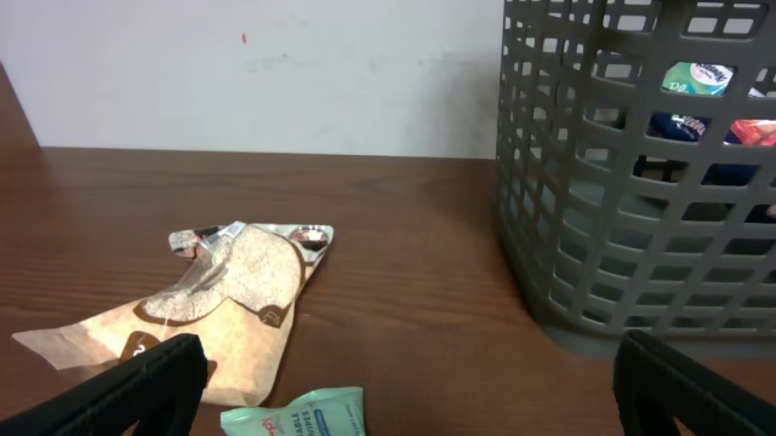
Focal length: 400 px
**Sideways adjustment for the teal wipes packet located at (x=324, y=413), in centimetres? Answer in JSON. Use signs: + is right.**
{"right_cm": -3.8}

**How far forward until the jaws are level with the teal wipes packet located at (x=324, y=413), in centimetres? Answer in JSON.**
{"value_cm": 8.3}

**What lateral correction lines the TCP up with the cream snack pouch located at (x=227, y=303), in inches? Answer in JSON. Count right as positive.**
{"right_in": -5.1}

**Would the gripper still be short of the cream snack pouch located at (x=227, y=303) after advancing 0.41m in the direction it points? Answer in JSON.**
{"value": false}

